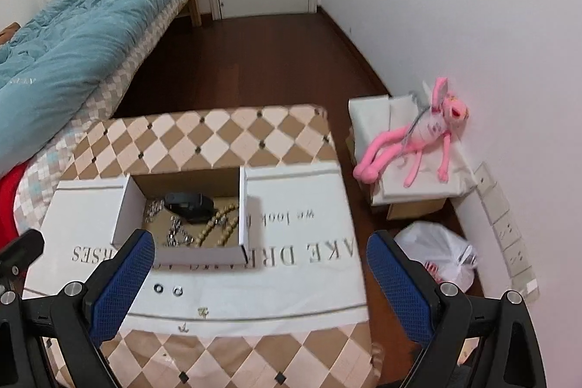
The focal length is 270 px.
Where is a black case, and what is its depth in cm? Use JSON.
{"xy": [189, 203], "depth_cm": 35.9}
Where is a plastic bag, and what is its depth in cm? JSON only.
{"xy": [440, 252], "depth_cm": 57.9}
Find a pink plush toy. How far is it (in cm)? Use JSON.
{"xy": [418, 135], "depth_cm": 74.1}
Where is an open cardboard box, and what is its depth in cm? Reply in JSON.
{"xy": [124, 213], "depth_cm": 34.1}
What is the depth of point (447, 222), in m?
0.734
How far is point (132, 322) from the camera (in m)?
0.288
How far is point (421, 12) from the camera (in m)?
0.753
